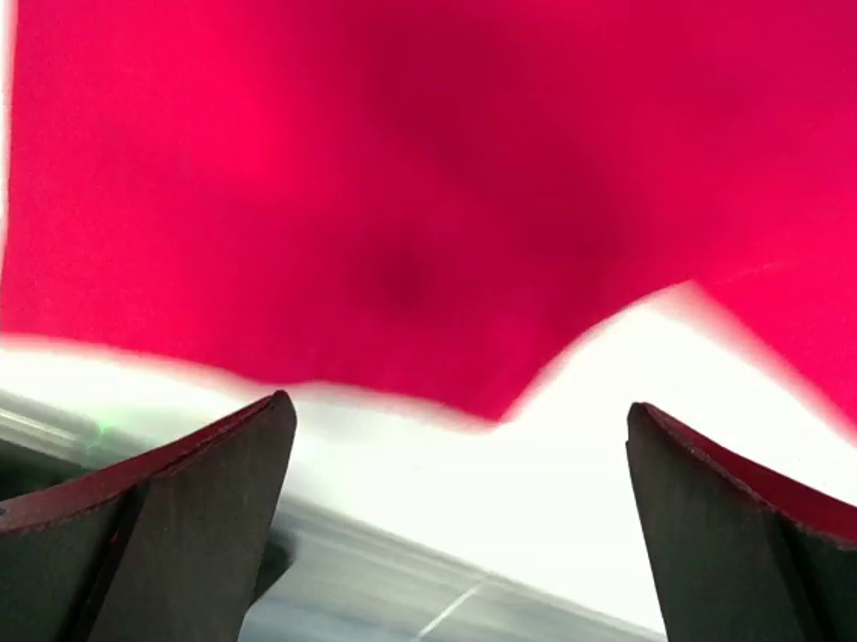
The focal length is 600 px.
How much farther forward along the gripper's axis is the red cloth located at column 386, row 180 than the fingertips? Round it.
0.08 m

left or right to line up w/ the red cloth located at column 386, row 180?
Left

